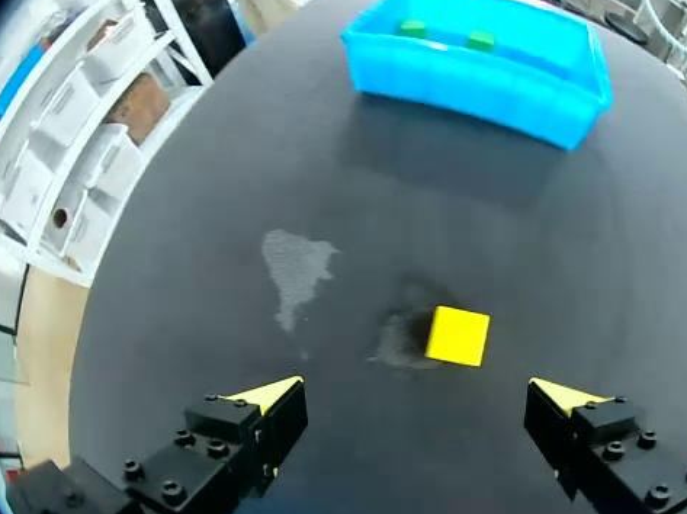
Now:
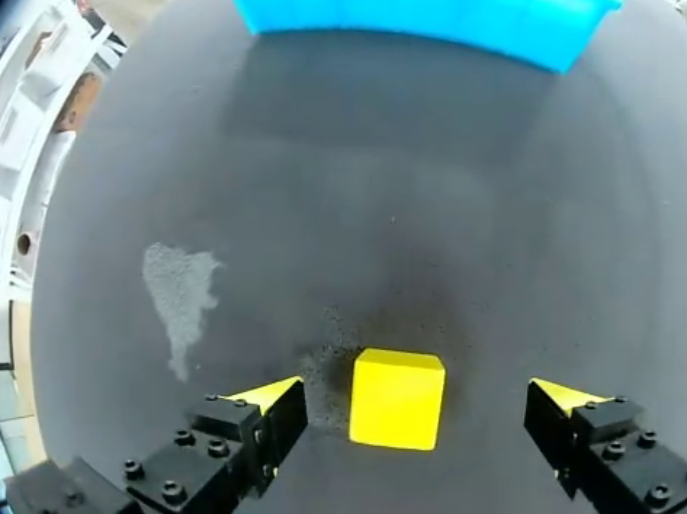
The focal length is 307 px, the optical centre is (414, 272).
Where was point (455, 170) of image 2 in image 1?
[496, 212]
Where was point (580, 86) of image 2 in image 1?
[582, 159]
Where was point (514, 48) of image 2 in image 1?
[539, 132]
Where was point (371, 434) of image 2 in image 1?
[444, 352]
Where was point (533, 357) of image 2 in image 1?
[538, 331]
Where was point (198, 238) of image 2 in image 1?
[317, 230]
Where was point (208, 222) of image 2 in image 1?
[328, 222]
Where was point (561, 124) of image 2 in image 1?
[565, 187]
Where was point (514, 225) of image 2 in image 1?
[530, 249]
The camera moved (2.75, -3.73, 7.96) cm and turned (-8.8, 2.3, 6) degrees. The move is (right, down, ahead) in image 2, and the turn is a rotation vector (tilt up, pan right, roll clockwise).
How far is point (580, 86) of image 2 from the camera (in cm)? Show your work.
Same point in image 1: (582, 159)
Lens distortion: too large to triangulate
Depth ≈ 15.2 cm
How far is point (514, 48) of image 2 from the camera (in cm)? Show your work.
Same point in image 1: (539, 132)
Lens distortion: too large to triangulate
Depth ≈ 13.7 cm
